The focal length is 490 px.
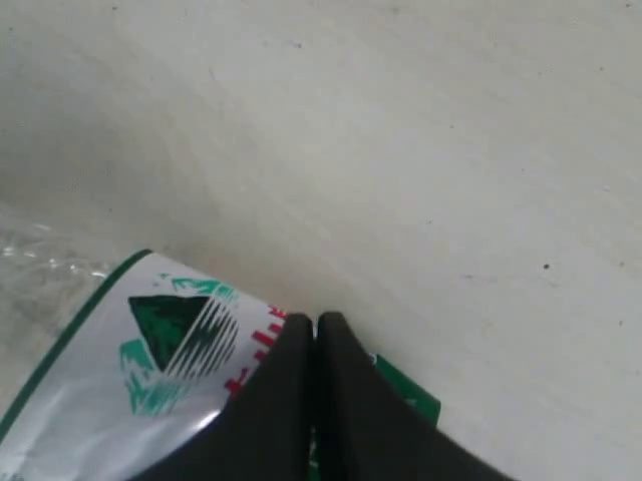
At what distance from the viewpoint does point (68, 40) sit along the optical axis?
156mm

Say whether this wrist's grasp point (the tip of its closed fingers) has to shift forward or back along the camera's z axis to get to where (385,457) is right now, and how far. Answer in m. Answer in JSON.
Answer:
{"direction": "back", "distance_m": 0.056}

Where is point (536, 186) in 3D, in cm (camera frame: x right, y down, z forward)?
(6.3, -0.9, 14.4)

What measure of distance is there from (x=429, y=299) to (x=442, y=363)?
0.02 meters

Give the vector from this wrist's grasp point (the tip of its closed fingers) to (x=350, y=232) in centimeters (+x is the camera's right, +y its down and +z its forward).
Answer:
(1.0, -2.8, 2.9)

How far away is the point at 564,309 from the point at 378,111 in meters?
0.08

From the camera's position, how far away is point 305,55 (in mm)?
149

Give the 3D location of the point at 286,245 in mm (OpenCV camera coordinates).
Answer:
(-10, 8, 151)

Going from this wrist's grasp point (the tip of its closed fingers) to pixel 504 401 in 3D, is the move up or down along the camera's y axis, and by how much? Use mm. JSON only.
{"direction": "down", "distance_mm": 22}

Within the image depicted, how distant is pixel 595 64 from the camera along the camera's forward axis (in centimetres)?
14.2

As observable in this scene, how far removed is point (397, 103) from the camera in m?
0.15

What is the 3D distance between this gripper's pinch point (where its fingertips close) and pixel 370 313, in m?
0.03

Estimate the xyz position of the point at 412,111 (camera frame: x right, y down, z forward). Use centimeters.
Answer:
(2.8, -3.2, 14.7)

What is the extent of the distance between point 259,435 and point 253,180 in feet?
0.31

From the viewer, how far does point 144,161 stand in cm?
15.4

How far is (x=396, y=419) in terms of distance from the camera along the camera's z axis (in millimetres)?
75

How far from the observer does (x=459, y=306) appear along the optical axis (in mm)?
147

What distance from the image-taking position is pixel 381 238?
0.488ft

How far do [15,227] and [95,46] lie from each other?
0.205 ft

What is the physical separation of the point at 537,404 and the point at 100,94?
0.16 metres

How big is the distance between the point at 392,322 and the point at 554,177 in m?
0.06

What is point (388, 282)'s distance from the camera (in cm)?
14.9
